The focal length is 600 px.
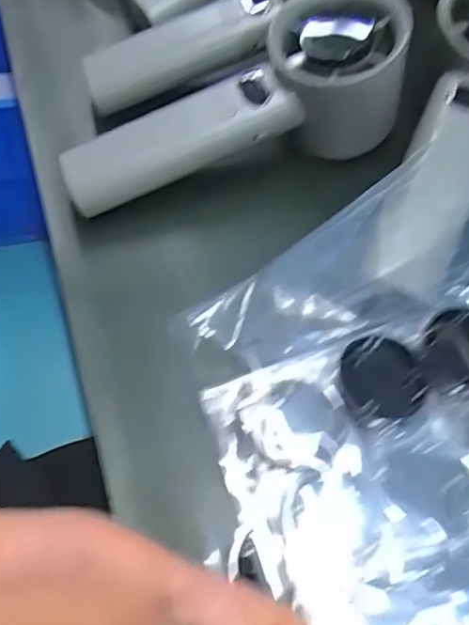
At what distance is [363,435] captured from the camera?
0.673 feet

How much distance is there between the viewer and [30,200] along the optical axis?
0.983 m

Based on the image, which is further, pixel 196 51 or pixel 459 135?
pixel 196 51

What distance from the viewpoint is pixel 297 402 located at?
212 millimetres

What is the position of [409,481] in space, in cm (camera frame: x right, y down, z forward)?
(5.6, 5.4, 20.0)

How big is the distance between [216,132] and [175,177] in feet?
0.090

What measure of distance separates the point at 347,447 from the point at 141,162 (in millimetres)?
149

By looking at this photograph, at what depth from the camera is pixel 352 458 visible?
20.2 centimetres

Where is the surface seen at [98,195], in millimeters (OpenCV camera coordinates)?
(-61, -52, 264)

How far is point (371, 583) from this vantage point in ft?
0.617

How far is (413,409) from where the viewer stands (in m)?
0.210

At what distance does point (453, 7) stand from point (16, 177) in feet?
2.635

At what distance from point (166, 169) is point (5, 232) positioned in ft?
2.869

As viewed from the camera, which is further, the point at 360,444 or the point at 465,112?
the point at 465,112

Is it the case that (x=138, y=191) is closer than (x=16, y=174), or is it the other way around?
(x=138, y=191)

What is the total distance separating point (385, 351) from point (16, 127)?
2.549 feet

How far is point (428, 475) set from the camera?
0.658 ft

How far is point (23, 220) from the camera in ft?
3.380

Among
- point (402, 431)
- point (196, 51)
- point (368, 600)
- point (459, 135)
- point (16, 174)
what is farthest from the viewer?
point (16, 174)

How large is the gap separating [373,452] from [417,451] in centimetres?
1.5

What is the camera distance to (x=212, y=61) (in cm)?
29.5

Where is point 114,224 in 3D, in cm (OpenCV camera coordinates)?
(-5.6, -4.1, 27.6)

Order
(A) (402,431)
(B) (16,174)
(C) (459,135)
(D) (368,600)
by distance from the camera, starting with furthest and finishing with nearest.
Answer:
(B) (16,174) > (C) (459,135) > (A) (402,431) > (D) (368,600)
